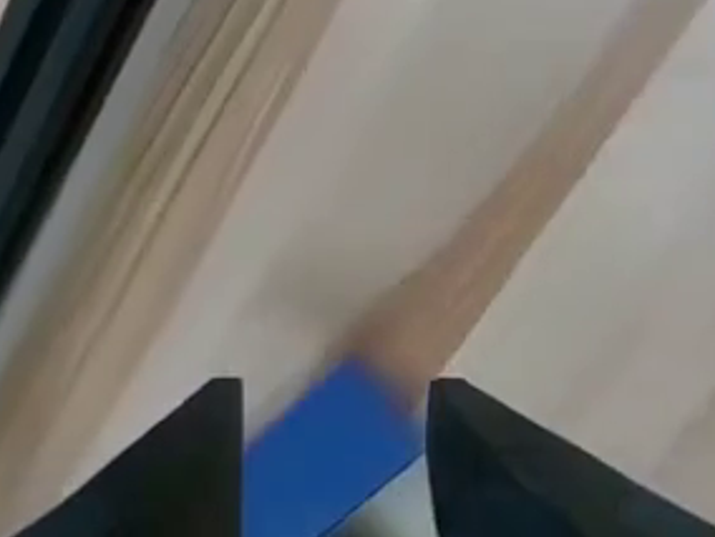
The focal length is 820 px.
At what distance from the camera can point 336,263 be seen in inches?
7.19

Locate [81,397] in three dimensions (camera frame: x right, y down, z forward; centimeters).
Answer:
(-7.1, 3.3, 20.2)

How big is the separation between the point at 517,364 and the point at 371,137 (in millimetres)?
57

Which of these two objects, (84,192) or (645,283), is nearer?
(645,283)

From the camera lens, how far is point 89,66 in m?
0.175

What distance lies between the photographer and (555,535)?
72 mm

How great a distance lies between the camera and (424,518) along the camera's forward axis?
0.187 m

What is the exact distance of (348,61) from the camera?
0.176 metres

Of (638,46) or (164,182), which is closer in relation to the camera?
(638,46)

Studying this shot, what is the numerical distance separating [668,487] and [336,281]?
8.1cm

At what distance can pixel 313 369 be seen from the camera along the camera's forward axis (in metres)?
0.187

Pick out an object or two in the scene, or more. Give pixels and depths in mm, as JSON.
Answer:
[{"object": "purple block", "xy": [328, 470], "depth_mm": 175}]

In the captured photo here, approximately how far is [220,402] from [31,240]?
12.3 centimetres

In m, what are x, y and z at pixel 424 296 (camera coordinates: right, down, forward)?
(0.014, 0.006, 0.179)

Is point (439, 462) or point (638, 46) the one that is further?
point (638, 46)

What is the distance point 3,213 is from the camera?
0.182 m

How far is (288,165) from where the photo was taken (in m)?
0.182

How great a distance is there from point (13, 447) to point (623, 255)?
0.517 feet
